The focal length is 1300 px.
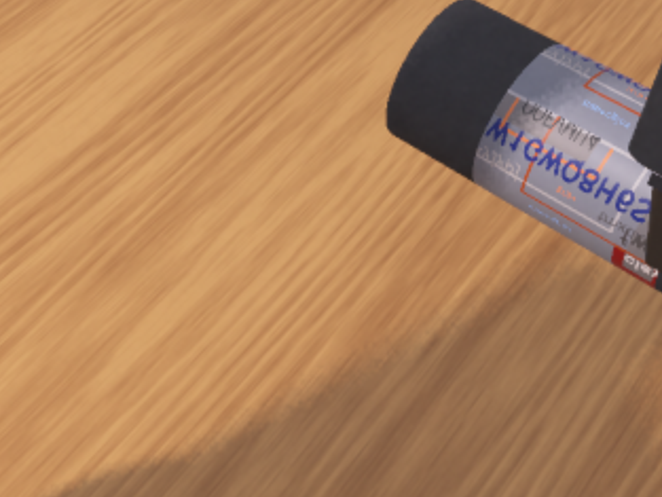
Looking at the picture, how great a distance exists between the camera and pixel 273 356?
0.691m

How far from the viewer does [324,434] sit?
2.169 feet

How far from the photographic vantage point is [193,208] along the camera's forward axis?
2.488 ft

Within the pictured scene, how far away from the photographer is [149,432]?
2.122ft

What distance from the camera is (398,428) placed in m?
0.670

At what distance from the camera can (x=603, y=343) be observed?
72.7 centimetres
